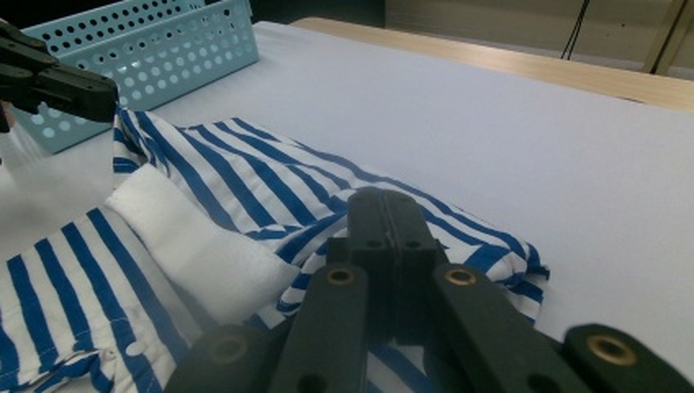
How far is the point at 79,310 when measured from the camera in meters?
0.21

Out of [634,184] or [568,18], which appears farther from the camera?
[568,18]

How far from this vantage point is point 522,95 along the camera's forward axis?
1.061 ft

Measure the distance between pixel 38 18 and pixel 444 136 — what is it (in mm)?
821

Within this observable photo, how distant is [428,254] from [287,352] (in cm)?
3.9

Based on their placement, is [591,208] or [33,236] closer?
[591,208]

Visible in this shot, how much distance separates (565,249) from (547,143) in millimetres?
104

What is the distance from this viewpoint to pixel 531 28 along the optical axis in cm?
125.6

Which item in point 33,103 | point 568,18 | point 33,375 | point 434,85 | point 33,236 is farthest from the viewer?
point 568,18

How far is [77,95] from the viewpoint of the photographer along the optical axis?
0.700 ft

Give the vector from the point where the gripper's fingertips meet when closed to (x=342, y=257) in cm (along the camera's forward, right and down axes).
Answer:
(-2.9, -1.0, 0.8)

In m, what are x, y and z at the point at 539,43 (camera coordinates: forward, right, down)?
(1.264, 0.690, -0.544)

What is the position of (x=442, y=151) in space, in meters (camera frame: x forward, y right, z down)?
(0.278, 0.075, -0.034)

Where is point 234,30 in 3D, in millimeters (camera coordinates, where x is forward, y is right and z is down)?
(437, -138, -204)

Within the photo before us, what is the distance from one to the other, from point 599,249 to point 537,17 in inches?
52.12

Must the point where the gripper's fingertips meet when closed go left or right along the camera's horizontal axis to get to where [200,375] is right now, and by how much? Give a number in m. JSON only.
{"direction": "left", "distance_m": 0.028}

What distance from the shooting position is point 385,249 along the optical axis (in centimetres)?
7.8

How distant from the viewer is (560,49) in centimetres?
123.3

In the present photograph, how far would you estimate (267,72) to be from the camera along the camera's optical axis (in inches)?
17.62

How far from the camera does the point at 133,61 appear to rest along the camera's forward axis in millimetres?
375

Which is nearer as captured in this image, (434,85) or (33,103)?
(33,103)

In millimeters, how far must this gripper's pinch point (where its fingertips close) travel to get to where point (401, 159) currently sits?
171

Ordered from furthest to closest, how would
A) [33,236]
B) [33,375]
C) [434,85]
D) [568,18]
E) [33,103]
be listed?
[568,18] → [434,85] → [33,236] → [33,103] → [33,375]

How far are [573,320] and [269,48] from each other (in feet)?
1.61

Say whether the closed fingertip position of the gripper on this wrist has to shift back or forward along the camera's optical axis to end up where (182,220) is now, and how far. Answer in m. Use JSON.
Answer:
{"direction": "forward", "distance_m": 0.029}

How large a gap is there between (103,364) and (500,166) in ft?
0.89

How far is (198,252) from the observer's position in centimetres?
13.0
